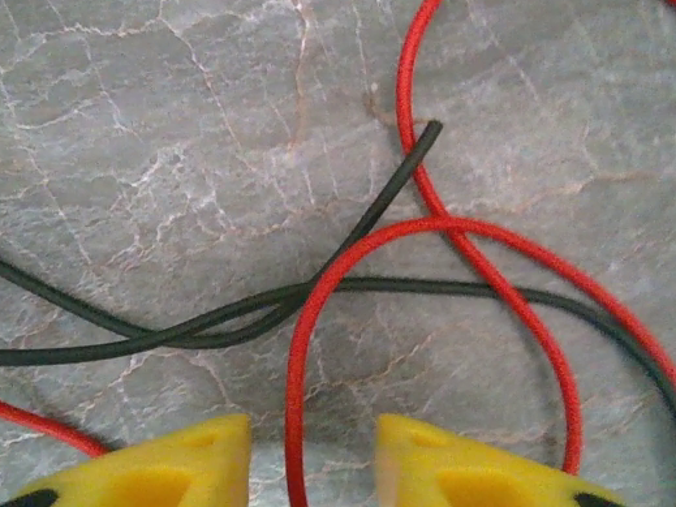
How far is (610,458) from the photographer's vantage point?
122 millimetres

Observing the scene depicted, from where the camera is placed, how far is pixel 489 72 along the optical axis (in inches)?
4.63

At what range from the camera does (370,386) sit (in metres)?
0.12

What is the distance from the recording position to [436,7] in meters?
0.12

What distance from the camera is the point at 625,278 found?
0.395 feet

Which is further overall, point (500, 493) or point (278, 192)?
point (278, 192)

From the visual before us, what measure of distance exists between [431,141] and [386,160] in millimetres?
11

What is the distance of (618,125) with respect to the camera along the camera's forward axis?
0.391ft

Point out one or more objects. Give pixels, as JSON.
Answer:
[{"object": "black wire", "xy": [153, 343]}]

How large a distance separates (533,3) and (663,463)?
0.364 ft

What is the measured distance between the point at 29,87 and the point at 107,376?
0.07 metres

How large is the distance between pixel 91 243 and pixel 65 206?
0.01 metres

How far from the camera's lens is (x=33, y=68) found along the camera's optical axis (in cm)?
11.4

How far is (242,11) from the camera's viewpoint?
11.5cm

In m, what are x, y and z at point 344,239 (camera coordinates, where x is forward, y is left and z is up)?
(0.118, -0.001, 0.003)

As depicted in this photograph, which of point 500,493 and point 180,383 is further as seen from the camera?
point 180,383

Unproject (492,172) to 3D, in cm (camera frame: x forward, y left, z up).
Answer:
(11.9, -3.6, 1.9)
